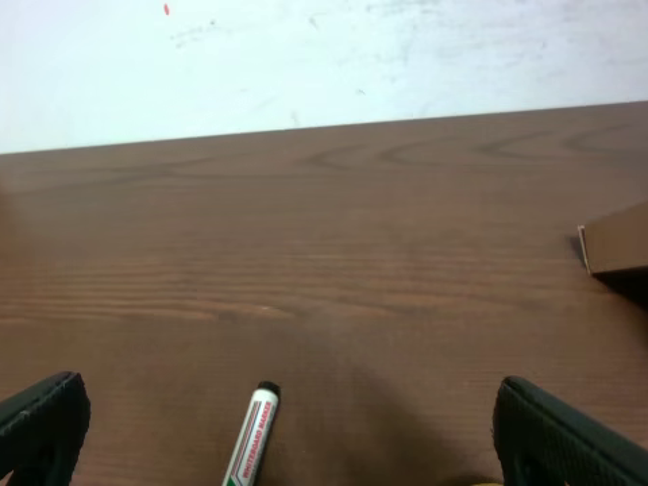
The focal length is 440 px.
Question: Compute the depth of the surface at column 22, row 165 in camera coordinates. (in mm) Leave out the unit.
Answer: 590

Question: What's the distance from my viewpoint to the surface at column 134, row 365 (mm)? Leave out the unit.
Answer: 299

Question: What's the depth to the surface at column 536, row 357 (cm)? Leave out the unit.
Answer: 28.8

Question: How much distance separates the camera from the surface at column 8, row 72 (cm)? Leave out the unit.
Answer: 55.6

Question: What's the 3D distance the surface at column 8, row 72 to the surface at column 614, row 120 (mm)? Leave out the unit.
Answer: 774

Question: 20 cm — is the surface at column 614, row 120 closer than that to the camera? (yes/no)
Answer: No

